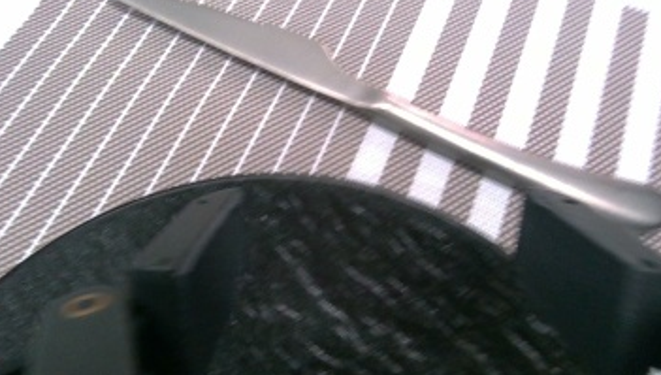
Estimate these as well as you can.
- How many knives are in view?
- There is one knife in view.
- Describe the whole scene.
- A metal knife lies diagonally across a striped placemat. In front of it is a round, dark speckled surface, with dark gripper fingers reaching in from the bottom of the view.
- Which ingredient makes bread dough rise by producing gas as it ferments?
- Yeast
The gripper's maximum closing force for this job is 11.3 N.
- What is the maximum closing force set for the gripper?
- 11.3 N
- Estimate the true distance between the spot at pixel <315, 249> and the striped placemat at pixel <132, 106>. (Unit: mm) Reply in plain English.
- Best guess: 95mm.
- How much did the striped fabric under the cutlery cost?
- Can't tell from the photo.
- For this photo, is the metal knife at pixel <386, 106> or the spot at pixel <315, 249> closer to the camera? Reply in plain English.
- The spot at pixel <315, 249> is nearer.
